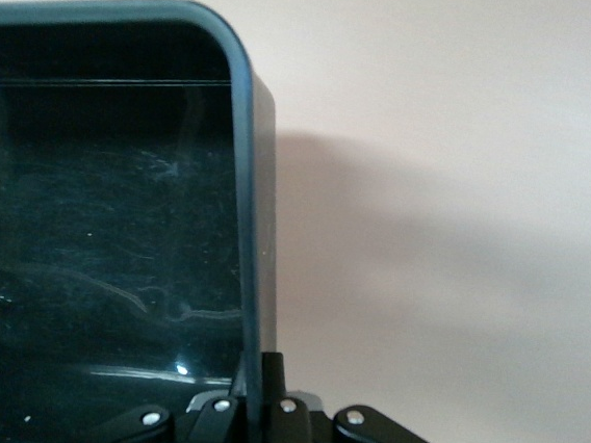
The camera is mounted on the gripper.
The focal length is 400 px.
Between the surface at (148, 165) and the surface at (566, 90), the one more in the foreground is the surface at (148, 165).
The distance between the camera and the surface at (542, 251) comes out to 26.7 cm.
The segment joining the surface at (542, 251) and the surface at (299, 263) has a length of 16.3 cm.
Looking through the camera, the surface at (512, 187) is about 26.1 cm away.
